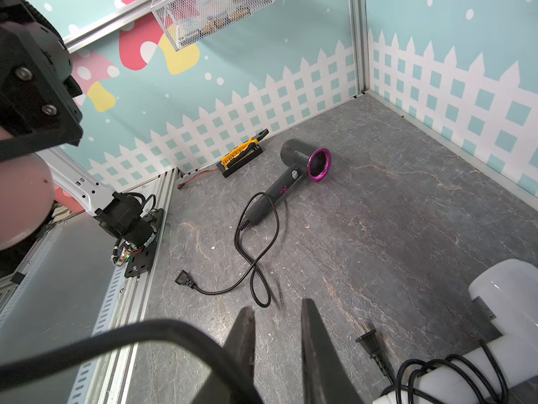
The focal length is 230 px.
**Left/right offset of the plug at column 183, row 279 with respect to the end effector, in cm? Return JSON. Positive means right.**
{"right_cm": -19.2}

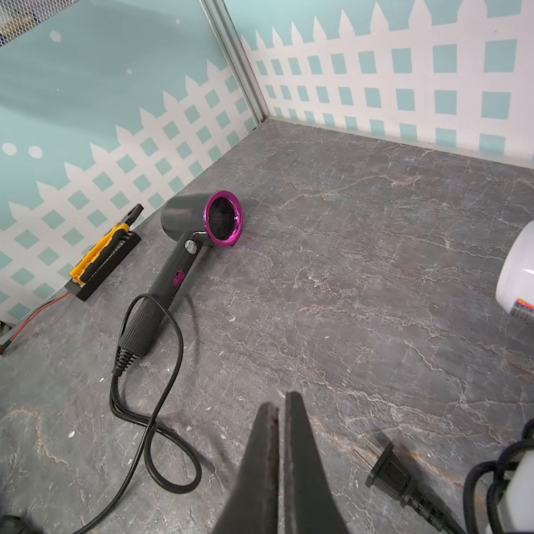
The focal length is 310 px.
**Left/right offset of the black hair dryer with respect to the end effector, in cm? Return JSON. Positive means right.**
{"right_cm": -10.3}

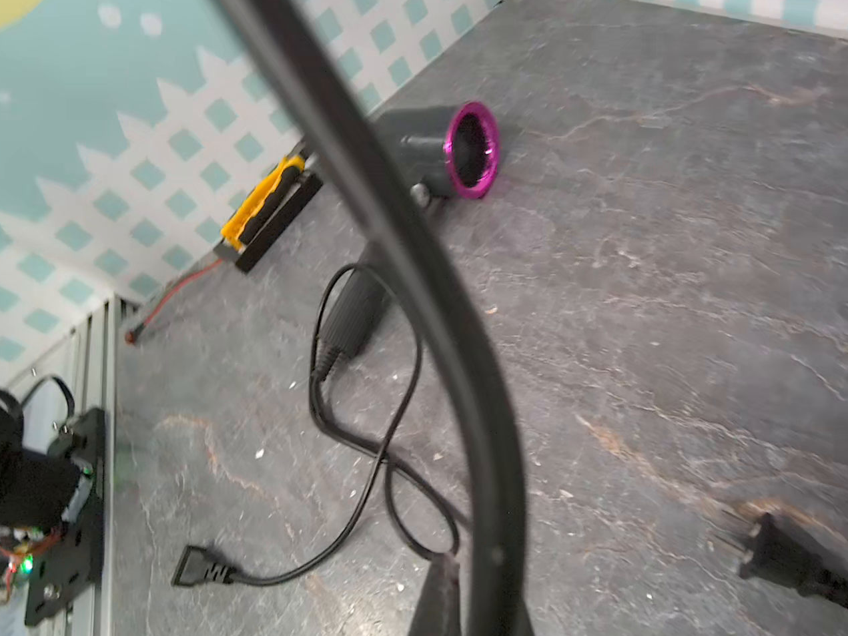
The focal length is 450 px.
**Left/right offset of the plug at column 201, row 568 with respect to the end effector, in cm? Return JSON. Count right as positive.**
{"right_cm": -18.9}

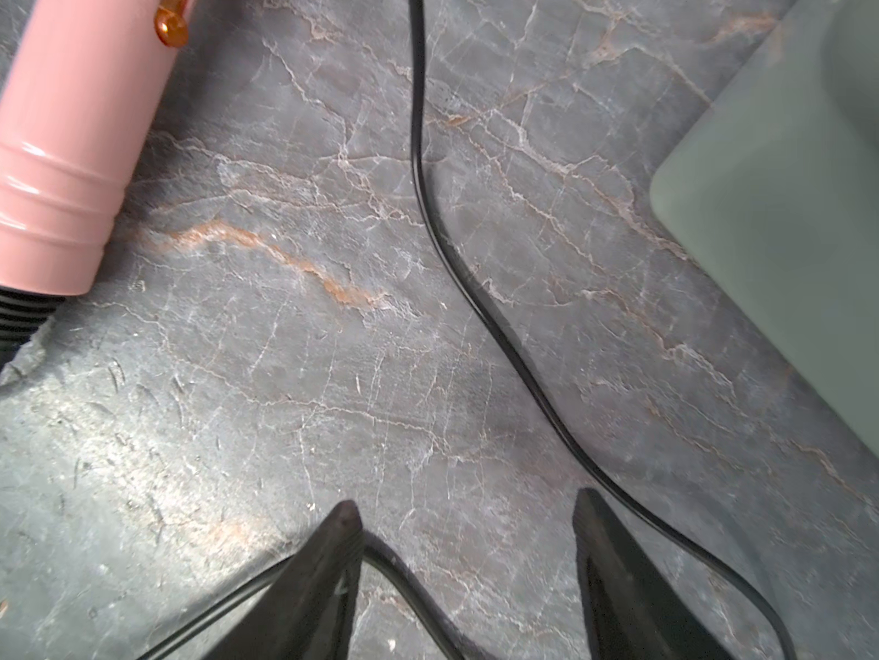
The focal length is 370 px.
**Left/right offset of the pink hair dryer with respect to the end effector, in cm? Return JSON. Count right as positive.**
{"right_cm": -11.9}

